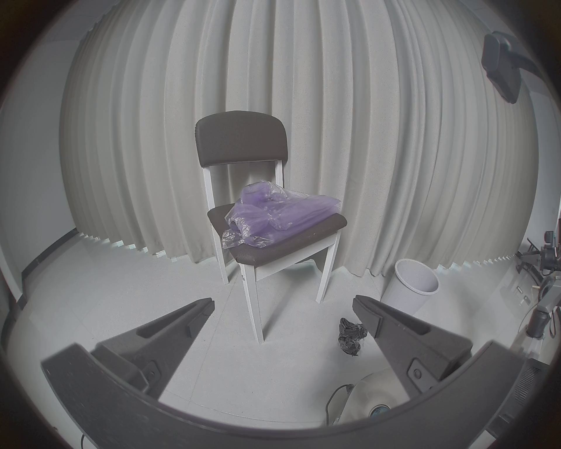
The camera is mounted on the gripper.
(1) Estimate how far the point at 197,128 lies from the point at 321,307 in the physical scene.
Solution: 91.3cm
(2) What's the camera's distance to the point at 273,299?
Solution: 71.1cm
(3) is the camera less than 46cm away from the point at 352,219
Solution: no
